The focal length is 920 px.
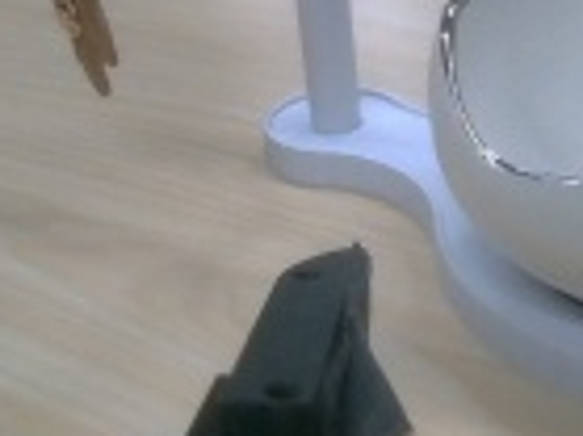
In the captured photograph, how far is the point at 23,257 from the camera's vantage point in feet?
1.100

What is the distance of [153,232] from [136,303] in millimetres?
42

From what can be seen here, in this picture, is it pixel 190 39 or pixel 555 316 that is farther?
pixel 190 39

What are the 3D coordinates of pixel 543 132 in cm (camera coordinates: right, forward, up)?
(7.8, 27.4, 2.7)

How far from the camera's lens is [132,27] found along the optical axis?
20.27 inches

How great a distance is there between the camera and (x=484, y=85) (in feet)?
0.851

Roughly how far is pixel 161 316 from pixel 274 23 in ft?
0.827

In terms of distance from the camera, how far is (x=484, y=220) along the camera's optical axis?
0.235m

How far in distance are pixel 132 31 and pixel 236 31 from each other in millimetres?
57

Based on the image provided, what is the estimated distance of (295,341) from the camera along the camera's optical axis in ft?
0.274

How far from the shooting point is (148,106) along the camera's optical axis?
0.429 metres

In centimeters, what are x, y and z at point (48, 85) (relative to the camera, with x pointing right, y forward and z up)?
(-11.3, 46.0, 6.2)

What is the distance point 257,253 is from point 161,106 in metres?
0.132

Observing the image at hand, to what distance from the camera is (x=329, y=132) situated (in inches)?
14.17

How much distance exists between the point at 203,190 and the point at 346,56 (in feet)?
0.246

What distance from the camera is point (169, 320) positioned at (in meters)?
0.295

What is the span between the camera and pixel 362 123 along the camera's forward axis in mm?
363

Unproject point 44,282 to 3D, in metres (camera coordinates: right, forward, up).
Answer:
(-0.081, 0.321, -0.022)

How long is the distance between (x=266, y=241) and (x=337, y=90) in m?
0.068
